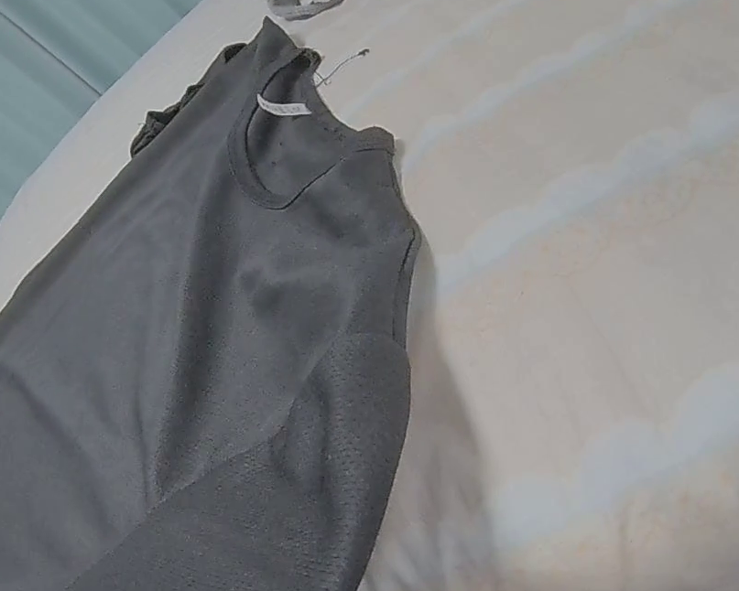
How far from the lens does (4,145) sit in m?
1.58

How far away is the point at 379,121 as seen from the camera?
24.2 centimetres

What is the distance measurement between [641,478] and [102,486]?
0.762 ft

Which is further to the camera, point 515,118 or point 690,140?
point 515,118

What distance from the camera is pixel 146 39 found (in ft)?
4.84

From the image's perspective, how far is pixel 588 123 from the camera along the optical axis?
164mm

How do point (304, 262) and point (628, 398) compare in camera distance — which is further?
point (304, 262)

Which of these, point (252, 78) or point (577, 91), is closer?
point (577, 91)

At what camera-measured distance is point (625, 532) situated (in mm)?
101

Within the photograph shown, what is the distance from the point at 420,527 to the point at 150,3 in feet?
5.96

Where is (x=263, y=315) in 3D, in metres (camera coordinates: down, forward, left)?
(0.008, 0.195, 0.044)

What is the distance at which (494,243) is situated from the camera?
0.505 ft

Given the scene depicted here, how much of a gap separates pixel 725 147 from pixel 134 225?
0.38 m

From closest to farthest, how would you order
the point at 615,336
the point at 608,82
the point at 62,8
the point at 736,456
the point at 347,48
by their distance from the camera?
the point at 736,456, the point at 615,336, the point at 608,82, the point at 347,48, the point at 62,8

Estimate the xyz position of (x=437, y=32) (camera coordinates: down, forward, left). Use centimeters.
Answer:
(-15.6, 26.9, -4.2)

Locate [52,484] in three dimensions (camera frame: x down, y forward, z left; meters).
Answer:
(0.110, 0.232, 0.190)

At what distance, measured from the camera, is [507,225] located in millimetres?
156

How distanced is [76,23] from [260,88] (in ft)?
5.25

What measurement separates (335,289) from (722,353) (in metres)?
0.12

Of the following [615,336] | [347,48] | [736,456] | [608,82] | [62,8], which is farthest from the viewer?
[62,8]

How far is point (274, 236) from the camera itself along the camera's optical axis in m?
0.22

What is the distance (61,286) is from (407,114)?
0.35m

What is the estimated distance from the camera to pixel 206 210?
0.26 metres
